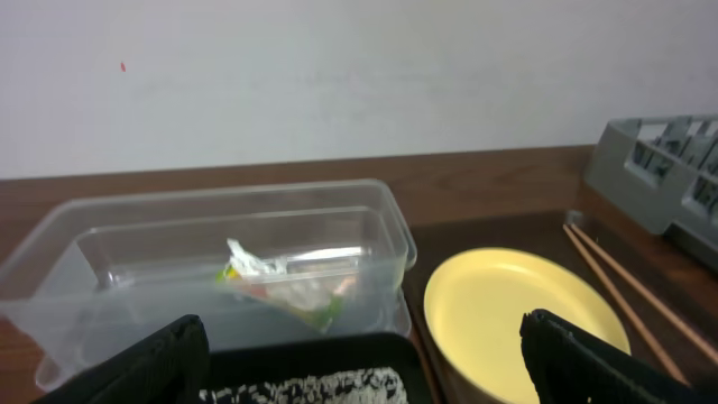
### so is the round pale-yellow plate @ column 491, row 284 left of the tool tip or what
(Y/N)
N

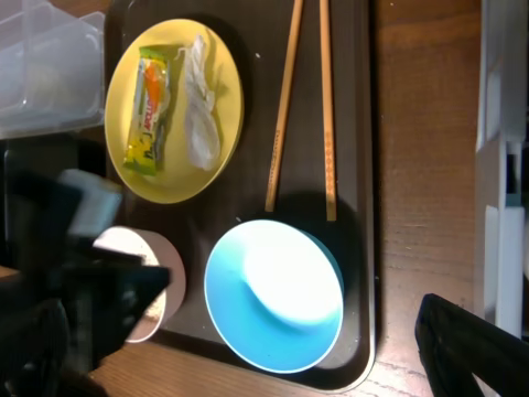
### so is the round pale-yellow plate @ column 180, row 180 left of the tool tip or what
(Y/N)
Y

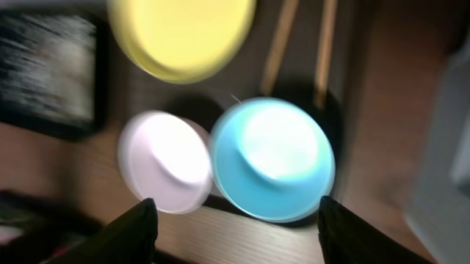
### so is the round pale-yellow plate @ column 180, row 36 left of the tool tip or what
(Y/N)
Y

